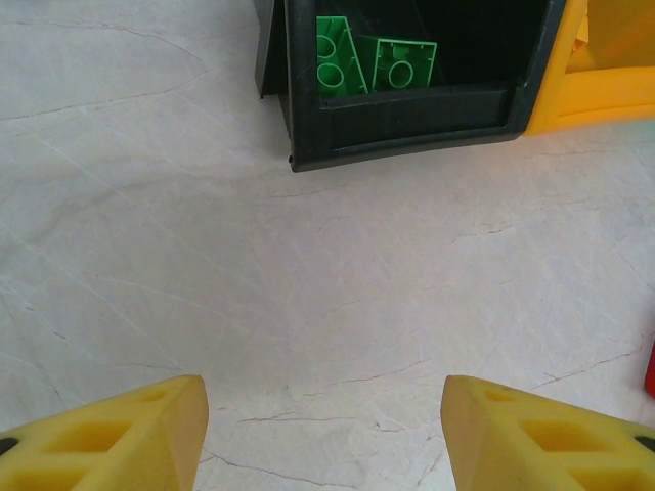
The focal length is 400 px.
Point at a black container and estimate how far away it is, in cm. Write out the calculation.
Position in the image: (494, 43)
Edges: (258, 85), (539, 85)
Apparent size = 539 - 258 = 281 px
Actual size ≈ 13.1 cm
Depth = focal length · actual size / apparent size = 400 · 13.1 / 281 = 18.6 cm
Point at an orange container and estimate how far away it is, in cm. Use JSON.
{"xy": [599, 79], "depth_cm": 20.0}
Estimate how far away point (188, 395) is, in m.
0.081
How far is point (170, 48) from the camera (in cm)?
19.9
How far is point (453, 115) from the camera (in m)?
0.181
